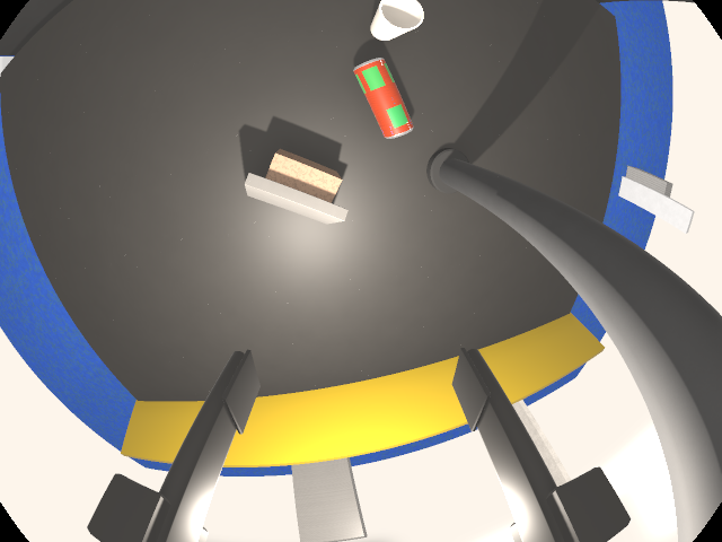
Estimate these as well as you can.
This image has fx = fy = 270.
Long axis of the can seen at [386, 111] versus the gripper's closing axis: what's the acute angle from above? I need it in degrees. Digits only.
65
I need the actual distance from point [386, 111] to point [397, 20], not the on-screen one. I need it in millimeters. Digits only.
176
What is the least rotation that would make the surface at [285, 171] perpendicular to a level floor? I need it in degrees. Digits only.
90
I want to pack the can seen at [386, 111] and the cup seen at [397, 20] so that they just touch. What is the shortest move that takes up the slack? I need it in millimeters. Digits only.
40
